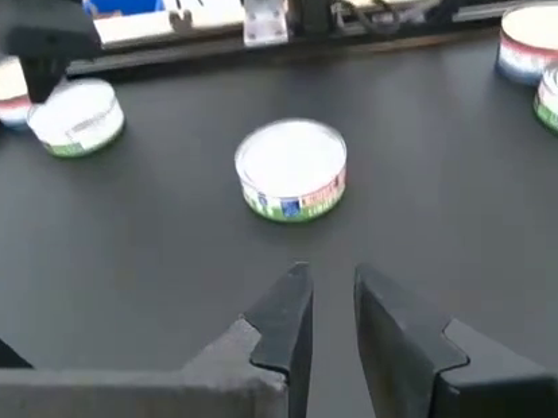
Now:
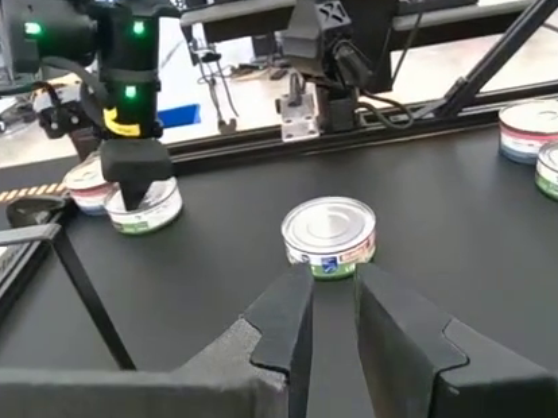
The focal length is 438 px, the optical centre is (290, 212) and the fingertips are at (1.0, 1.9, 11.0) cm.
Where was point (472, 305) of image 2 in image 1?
[451, 265]
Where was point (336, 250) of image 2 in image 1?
[298, 191]
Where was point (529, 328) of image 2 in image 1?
[512, 293]
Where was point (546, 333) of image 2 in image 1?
[532, 300]
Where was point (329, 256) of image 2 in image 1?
[290, 199]
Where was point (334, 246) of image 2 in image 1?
[297, 186]
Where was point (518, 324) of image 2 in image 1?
[500, 287]
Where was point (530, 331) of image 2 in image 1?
[514, 296]
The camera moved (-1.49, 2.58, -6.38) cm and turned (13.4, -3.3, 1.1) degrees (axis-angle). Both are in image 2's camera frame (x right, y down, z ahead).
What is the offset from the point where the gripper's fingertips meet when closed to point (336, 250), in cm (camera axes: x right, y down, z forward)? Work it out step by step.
Same point in image 1: (298, 191)
Lens distortion: small
Without the rotation = (298, 191) rotated by (-13.4, 3.3, -1.1) degrees = (324, 294)
Disparity in y = 294 - 250 = 44 px
Pixels from centre = 294 - 212 = 82 px
Depth = (focal length · move down - pixels from centre · move ahead) / disparity = (438 · 2.58 - 82 · (-6.38)) / 44 = (1130.04 - (-523.16)) / 44 = 1653.2 / 44 = 37.6 cm
Right of the camera = (x - centre x) · depth / focal length = (336 - 290) · 37.6 / 438 = 3.9 cm
Down from the camera = (y - centre y) · depth / focal length = (250 - 212) · 37.6 / 438 = 3.3 cm
From the fingertips = (right, down, depth) - fingertips = (3.9, 3.3, 37.6) - (1.0, 1.9, 11.0) = (2.9, 1.4, 26.6) cm
Between the fingers? no
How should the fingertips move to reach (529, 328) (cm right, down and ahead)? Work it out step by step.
Same point in image 1: (512, 293)
Lens distortion: small
Without the rotation = (512, 293) rotated by (-13.4, 3.3, -1.1) degrees = (566, 406)
Disparity in y = 406 - 328 = 78 px
Pixels from centre = 406 - 212 = 194 px
Depth = (focal length · move down - pixels from centre · move ahead) / disparity = (438 · 2.58 - 194 · (-6.38)) / 78 = (1130.04 - (-1237.72)) / 78 = 2367.76 / 78 = 30.4 cm
Right of the camera = (x - centre x) · depth / focal length = (529 - 290) · 30.4 / 438 = 16.6 cm
Down from the camera = (y - centre y) · depth / focal length = (328 - 212) · 30.4 / 438 = 8.1 cm
From the fingertips = (right, down, depth) - fingertips = (16.6, 8.1, 30.4) - (1.0, 1.9, 11.0) = (15.6, 6.2, 19.4) cm
Between the fingers? no
